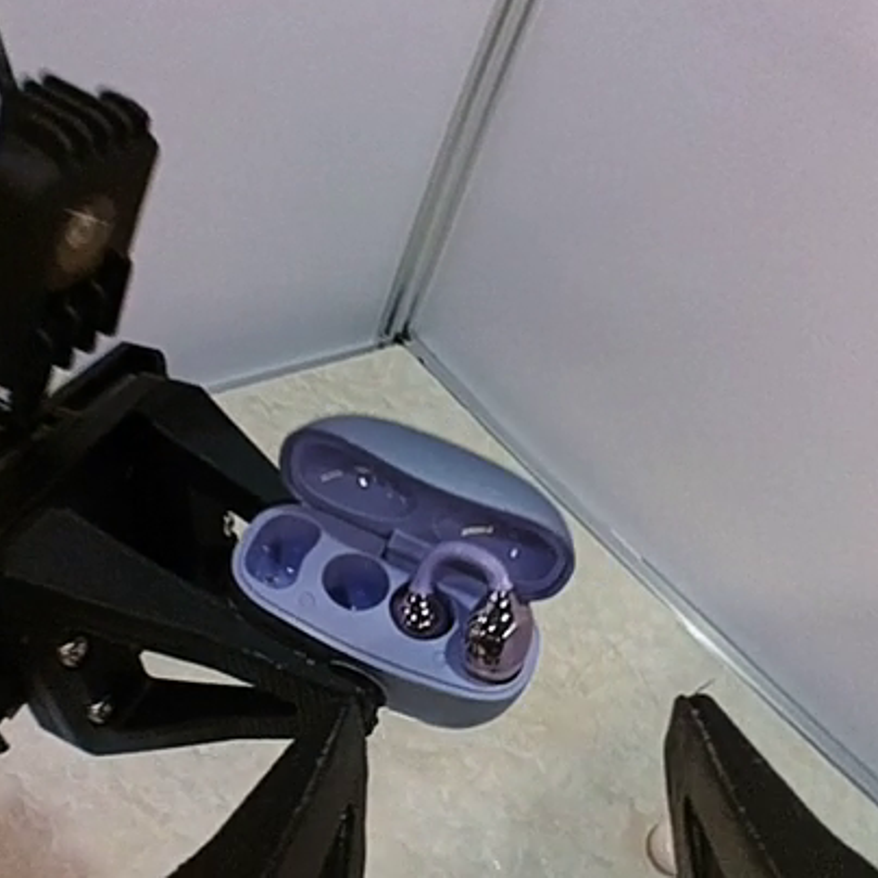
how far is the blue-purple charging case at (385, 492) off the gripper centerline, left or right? left 2.5 centimetres
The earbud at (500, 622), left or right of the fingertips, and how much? left 0.2 centimetres
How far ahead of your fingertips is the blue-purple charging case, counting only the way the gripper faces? about 5.7 centimetres
